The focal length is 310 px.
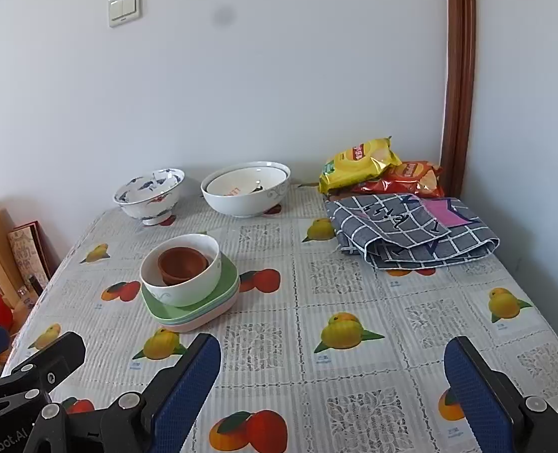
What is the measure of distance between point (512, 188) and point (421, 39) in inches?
16.79

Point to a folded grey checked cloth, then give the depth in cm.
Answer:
(407,228), 50.0 cm

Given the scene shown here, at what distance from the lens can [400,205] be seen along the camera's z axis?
537 mm

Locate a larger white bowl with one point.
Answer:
(245, 193)

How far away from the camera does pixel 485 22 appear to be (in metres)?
0.488

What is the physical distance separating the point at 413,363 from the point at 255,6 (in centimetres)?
75.3

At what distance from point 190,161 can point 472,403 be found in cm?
78.3

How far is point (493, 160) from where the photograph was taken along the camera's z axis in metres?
0.578

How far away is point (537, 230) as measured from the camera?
452 millimetres

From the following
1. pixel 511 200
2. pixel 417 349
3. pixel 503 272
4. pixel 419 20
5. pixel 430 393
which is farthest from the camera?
pixel 419 20

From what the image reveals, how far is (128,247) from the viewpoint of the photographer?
1.987ft

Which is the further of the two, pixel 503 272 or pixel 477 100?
pixel 477 100

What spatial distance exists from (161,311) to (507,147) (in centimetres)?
72.1

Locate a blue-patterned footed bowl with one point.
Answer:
[150,193]

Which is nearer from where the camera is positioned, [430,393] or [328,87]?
[430,393]

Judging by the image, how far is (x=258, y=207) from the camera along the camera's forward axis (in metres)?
0.615

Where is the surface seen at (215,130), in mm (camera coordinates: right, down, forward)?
(-162, -236, 728)

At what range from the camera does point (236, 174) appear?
73.7 cm

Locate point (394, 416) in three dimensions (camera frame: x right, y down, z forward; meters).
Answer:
(0.112, 0.194, 0.258)

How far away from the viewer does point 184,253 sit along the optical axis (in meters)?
0.445
